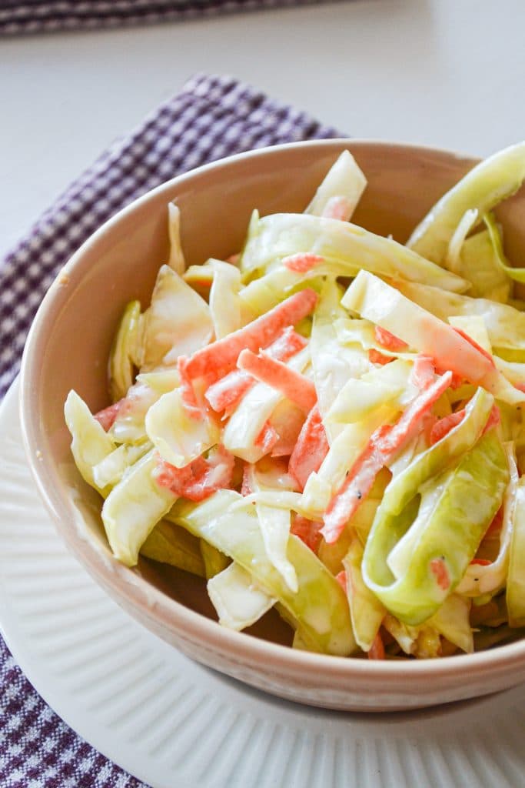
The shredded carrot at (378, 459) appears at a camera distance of 0.286 m.
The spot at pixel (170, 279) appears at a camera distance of 0.337 m.
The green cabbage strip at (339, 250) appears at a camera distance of 0.324 m.
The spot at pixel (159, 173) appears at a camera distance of 0.426 m.
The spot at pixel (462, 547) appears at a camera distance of 0.271 m.
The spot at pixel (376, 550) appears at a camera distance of 0.274 m.
